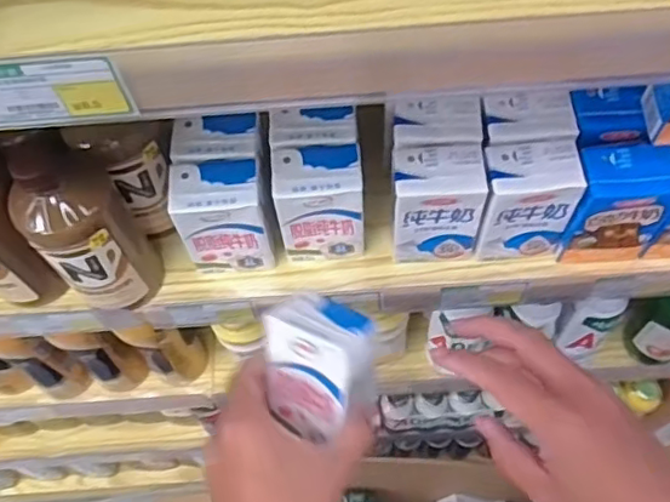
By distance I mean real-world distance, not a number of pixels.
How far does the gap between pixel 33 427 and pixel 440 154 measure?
86.8cm

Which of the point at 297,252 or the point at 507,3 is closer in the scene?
the point at 507,3

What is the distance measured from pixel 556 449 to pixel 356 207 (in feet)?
0.727

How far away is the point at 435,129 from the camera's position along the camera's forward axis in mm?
497

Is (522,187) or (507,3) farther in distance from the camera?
(522,187)

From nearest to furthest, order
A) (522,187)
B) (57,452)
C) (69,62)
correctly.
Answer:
(69,62) → (522,187) → (57,452)

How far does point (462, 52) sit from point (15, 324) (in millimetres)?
433

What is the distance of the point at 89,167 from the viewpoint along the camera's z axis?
0.465 m

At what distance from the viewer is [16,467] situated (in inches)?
49.41

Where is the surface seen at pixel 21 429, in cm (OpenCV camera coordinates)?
(-48.9, 27.9, 106.2)

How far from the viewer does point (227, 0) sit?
33.3cm

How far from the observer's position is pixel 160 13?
1.089 feet

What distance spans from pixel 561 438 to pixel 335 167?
0.779ft

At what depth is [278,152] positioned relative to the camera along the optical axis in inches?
19.61

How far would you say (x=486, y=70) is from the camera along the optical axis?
0.326m

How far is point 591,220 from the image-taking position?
0.503 meters

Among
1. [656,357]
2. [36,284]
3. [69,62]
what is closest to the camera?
[69,62]

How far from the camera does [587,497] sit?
0.353 m

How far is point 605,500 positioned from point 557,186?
21.2cm

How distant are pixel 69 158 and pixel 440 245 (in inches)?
11.13

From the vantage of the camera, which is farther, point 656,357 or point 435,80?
point 656,357

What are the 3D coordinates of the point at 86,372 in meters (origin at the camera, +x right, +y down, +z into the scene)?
(-0.285, 0.140, 0.782)

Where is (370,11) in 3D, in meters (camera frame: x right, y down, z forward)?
(0.017, -0.113, 0.324)
